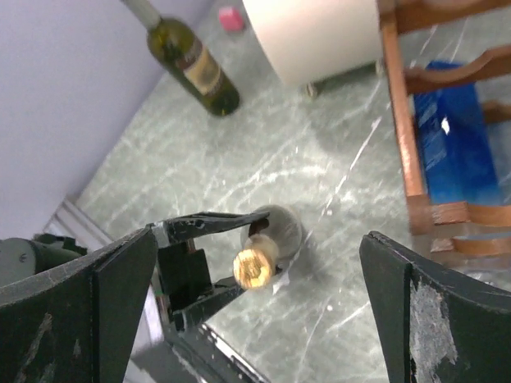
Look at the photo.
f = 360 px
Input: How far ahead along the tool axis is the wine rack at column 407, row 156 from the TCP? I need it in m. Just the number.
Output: 0.124
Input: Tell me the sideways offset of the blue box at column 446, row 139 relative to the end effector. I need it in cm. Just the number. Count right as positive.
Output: +21.9
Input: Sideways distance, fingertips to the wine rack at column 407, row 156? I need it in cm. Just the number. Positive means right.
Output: +11.3
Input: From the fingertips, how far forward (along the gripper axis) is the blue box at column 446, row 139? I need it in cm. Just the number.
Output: 25.0
